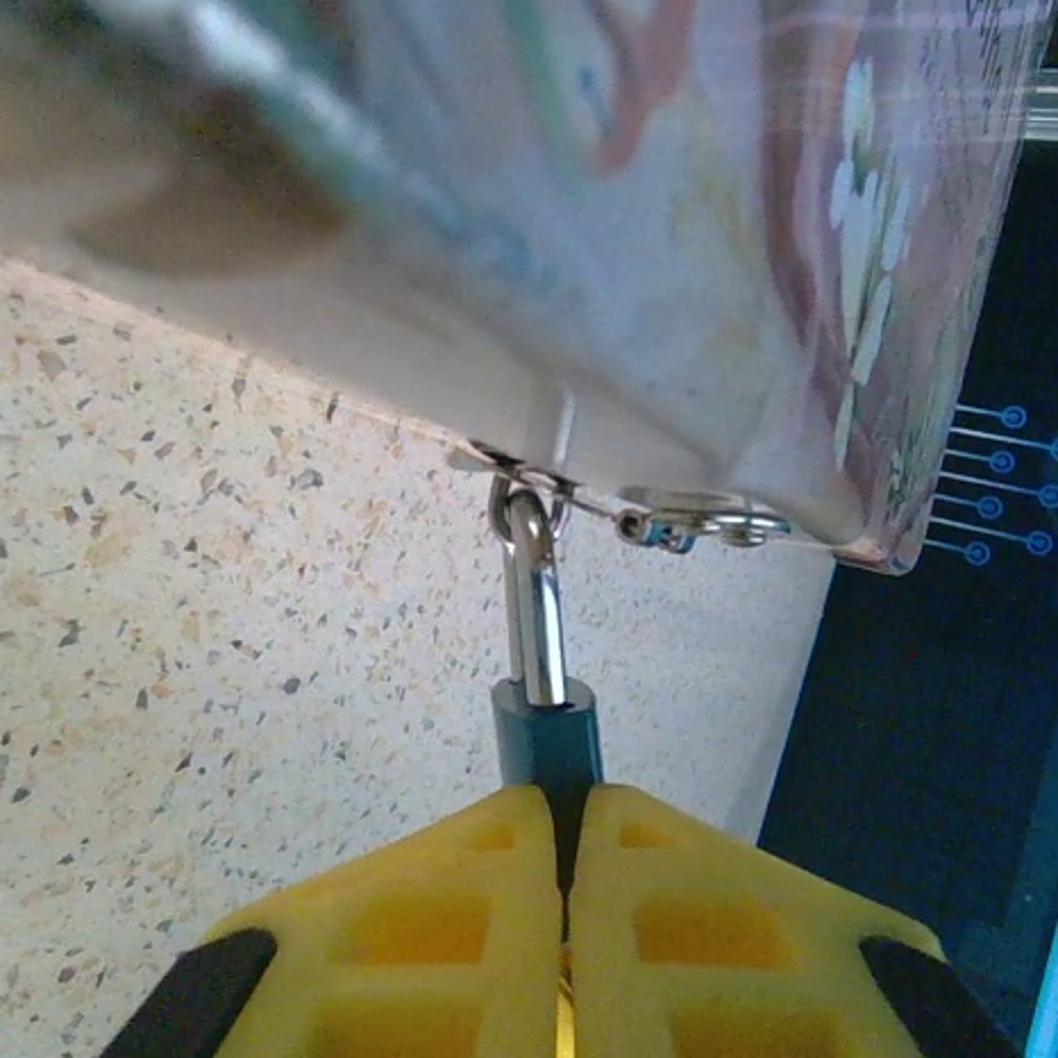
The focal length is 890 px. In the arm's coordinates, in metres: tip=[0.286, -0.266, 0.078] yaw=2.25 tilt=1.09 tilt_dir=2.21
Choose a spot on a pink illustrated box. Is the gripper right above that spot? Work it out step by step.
Pink illustrated box: at (736, 221)
Where the gripper would land: (131, 649)
Offset right in the picture ≈ 0.003 m
Offset up in the picture ≈ 0.063 m
Picture right, in the arm's axes = (cos(yaw), sin(yaw)) = (cos(2.25), sin(2.25)) = (-0.628, 0.778)
Picture up, in the arm's axes = (-sin(yaw), cos(yaw)) = (-0.778, -0.628)
Move = offset right * picture right + offset up * picture up = 0.003 * (-0.628, 0.778) + 0.063 * (-0.778, -0.628) = (-0.051, -0.037) m
Target = tip + move = (0.286, -0.266) + (-0.051, -0.037) = (0.235, -0.303) m
Distance to move = sqrt((-0.051)^2 + (-0.037)^2) = 0.063 m
Lined up (within 0.02 m)? 0.063 >= 0.02, so no
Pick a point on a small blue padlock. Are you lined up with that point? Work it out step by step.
Small blue padlock: at (548, 739)
Where the gripper would land: (131, 649)
Offset right in the picture ≈ 0.000 m
Offset up in the picture ≈ 0.013 m, ignoring height (the point only appears below the landing spot because of the viewpoint)
Picture right, in the arm's axes = (cos(yaw), sin(yaw)) = (cos(2.25), sin(2.25)) = (-0.628, 0.778)
Picture up, in the arm's axes = (-sin(yaw), cos(yaw)) = (-0.778, -0.628)
Move = offset right * picture right + offset up * picture up = 0.000 * (-0.628, 0.778) + 0.013 * (-0.778, -0.628) = (-0.010, -0.008) m
Target = tip + move = (0.286, -0.266) + (-0.010, -0.008) = (0.276, -0.274) m
Distance to move = sqrt((-0.010)^2 + (-0.008)^2) = 0.013 m
Lined up (within 0.02 m)? 0.013 < 0.02, so yes
